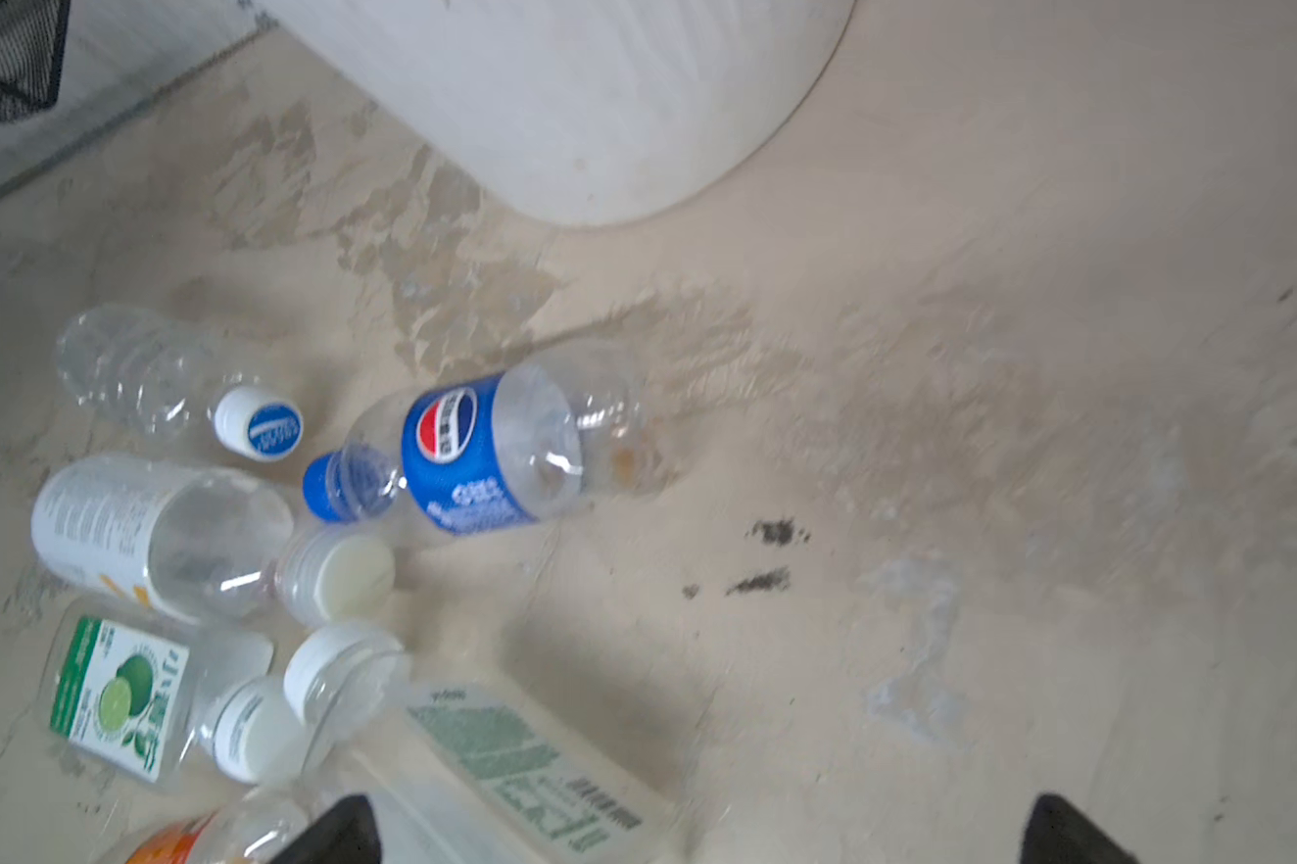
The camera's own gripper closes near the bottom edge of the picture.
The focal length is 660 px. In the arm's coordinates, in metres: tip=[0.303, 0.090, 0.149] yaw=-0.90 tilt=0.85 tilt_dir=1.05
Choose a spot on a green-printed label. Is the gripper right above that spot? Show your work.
Green-printed label: at (519, 768)
Going straight down, the gripper lands at: (868, 770)
Error right in the image ~ -0.109 m
Error up in the image ~ -0.001 m
Image right, in the arm's axes = (cos(yaw), sin(yaw)) = (cos(-0.90), sin(-0.90)) = (0.622, -0.783)
Image up, in the arm's axes = (-sin(yaw), cos(yaw)) = (0.783, 0.622)
Move = error right * image right + error up * image up = -0.109 * (0.622, -0.783) + (-0.001) * (0.783, 0.622) = (-0.069, 0.085) m
Goal = tip + move = (0.303, 0.090) + (-0.069, 0.085) = (0.234, 0.175) m
Distance to move = sqrt((-0.069)**2 + 0.085**2) = 0.109 m
Lined up (within 0.02 m)? 0.109 >= 0.02, so no
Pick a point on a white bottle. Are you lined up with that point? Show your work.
White bottle: at (140, 364)
Going straight down, the gripper lands at: (868, 770)
Error right in the image ~ -0.324 m
Error up in the image ~ 0.163 m
Image right, in the arm's axes = (cos(yaw), sin(yaw)) = (cos(-0.90), sin(-0.90)) = (0.622, -0.783)
Image up, in the arm's axes = (-sin(yaw), cos(yaw)) = (0.783, 0.622)
Move = error right * image right + error up * image up = -0.324 * (0.622, -0.783) + 0.163 * (0.783, 0.622) = (-0.074, 0.355) m
Goal = tip + move = (0.303, 0.090) + (-0.074, 0.355) = (0.229, 0.445) m
Distance to move = sqrt((-0.074)**2 + 0.355**2) = 0.363 m
Lined up (within 0.02 m)? 0.363 >= 0.02, so no
